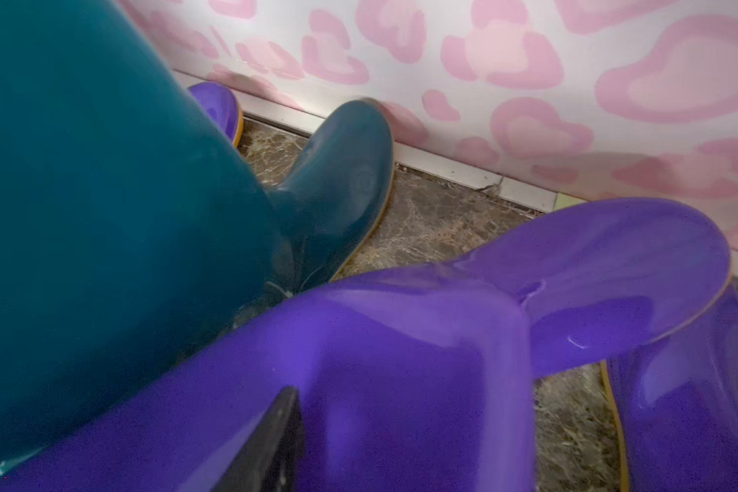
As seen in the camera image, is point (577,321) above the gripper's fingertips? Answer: Yes.
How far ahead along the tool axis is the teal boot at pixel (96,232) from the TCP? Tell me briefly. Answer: 1.0 inches.
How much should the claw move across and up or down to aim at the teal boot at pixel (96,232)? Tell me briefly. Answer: Move the gripper 3.4 inches left and 1.5 inches up.
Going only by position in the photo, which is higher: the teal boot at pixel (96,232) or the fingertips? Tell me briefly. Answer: In the photo, the teal boot at pixel (96,232) appears higher than the fingertips.
